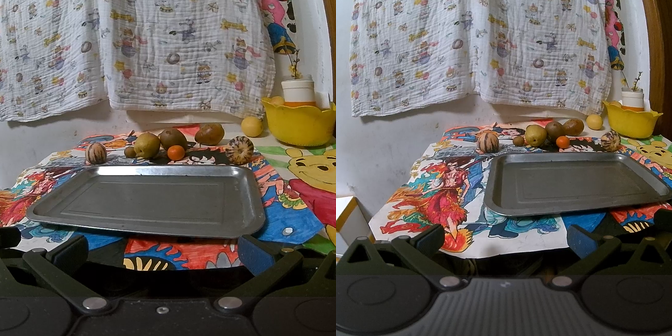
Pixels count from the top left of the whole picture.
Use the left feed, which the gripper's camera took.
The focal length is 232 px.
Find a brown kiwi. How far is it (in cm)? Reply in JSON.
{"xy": [172, 137], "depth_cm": 46.6}
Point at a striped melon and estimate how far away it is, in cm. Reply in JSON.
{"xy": [95, 153], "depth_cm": 48.1}
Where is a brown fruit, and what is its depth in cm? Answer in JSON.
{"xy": [209, 134], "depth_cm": 52.1}
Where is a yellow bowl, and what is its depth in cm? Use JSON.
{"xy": [300, 125], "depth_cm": 42.0}
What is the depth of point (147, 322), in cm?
4.8
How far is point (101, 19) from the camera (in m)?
0.513
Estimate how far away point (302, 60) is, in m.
0.504
